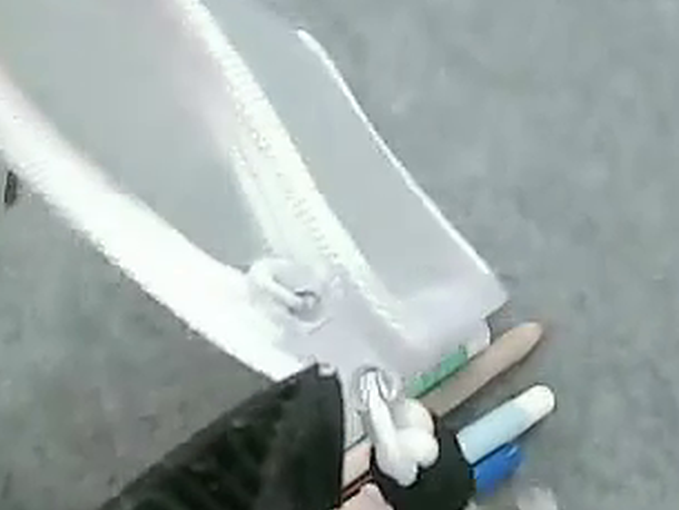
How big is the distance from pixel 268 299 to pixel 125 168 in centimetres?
3.1

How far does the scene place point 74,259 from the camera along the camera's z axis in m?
0.331

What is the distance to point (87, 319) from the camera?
0.326 metres

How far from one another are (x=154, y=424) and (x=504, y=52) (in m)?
0.200

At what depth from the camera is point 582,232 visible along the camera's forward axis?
0.384 meters

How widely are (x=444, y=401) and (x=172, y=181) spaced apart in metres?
0.199

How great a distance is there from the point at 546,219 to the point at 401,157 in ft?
0.200

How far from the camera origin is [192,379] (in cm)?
32.8

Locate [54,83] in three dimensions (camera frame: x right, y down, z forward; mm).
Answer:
(-45, -27, 164)

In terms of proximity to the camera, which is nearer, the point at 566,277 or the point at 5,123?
the point at 5,123

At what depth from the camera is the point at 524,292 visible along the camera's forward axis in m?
0.369

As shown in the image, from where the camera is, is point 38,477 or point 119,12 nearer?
point 119,12

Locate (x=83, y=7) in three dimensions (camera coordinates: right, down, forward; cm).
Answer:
(-4.1, -4.0, 16.6)

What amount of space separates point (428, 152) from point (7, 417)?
0.562 ft

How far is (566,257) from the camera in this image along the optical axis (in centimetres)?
37.8

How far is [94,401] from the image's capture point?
319 mm

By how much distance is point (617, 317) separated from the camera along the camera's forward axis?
375 mm

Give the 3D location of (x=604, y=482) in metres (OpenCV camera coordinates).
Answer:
(0.094, 0.081, 0.353)

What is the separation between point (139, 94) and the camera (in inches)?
6.63

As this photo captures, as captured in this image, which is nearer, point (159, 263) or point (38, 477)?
point (159, 263)

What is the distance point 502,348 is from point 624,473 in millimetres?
63
